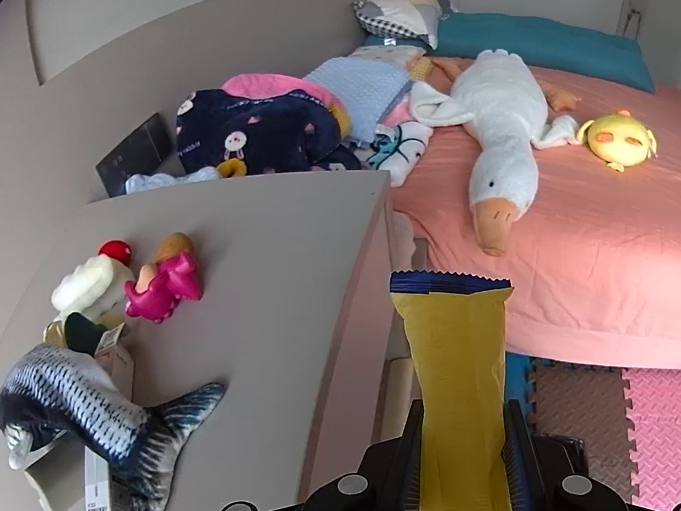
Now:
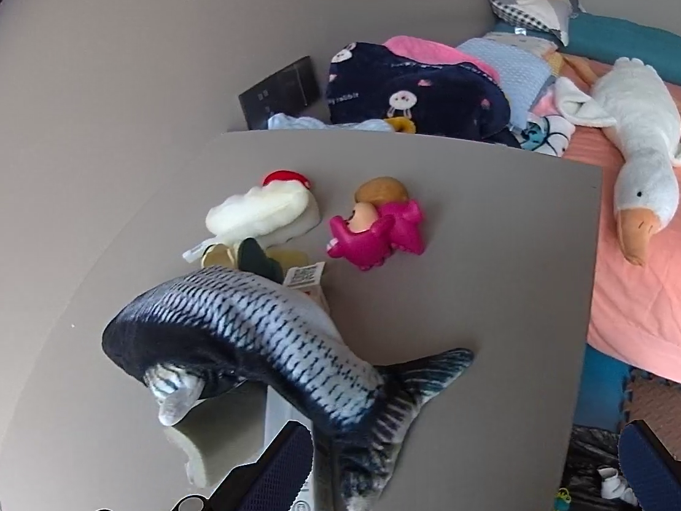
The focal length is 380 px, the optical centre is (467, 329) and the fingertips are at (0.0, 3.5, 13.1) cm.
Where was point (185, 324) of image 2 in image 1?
[19, 393]
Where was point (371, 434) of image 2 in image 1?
[139, 465]
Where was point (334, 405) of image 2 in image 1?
[109, 443]
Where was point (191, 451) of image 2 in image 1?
[39, 490]
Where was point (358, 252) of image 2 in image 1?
[147, 309]
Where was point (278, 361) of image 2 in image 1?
[73, 413]
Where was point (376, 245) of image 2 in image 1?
[158, 300]
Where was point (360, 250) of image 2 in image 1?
[147, 307]
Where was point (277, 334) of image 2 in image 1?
[69, 392]
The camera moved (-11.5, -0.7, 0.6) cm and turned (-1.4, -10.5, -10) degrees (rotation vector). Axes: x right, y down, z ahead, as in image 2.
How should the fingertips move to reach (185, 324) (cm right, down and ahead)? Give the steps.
Same point in image 1: (19, 393)
Lens distortion: too large to triangulate
Depth ≈ 12.7 cm
Right of the camera ≈ -11.9 cm
Down from the camera ≈ -0.2 cm
Offset = (right, down, depth) - fingertips = (-11.9, -0.2, 12.7) - (0.0, 3.5, 13.1) = (-11.9, -3.7, -0.4) cm
If I closed now, would that point be between the fingertips? no
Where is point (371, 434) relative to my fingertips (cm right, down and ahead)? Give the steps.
Same point in image 1: (139, 465)
Lens distortion: too large to triangulate
Depth ≈ 16.0 cm
Right of the camera ≈ -4.3 cm
Down from the camera ≈ 4.7 cm
Offset = (right, down, depth) - fingertips = (-4.3, 4.7, 16.0) - (0.0, 3.5, 13.1) = (-4.3, 1.2, 2.9) cm
If I closed now, would that point be between the fingertips? no
